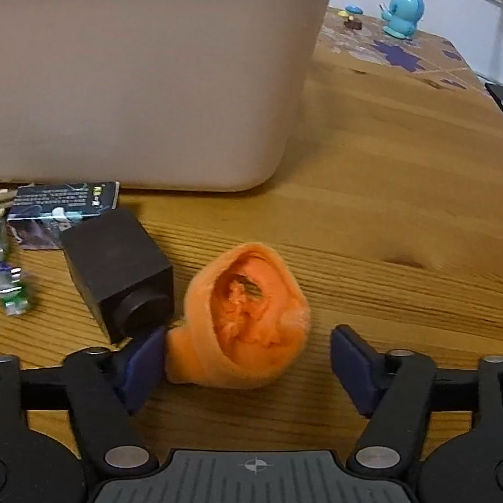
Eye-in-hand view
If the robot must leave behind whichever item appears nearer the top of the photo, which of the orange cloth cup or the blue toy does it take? the orange cloth cup
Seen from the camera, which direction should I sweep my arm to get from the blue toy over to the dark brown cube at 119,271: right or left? left
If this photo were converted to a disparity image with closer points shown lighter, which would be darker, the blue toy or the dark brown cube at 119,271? the blue toy
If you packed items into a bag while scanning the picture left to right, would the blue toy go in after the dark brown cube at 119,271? yes
